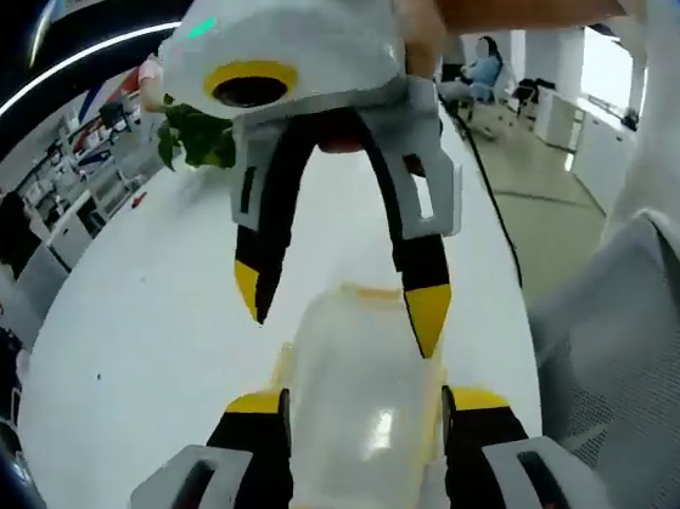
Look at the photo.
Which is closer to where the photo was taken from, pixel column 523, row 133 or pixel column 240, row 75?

Pixel column 240, row 75

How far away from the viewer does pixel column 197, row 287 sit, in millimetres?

Approximately 347 mm

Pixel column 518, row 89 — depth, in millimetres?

Approximately 2413 mm

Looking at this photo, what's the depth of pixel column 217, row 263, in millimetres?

Approximately 377 mm

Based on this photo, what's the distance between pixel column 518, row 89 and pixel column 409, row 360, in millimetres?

Approximately 4071 mm

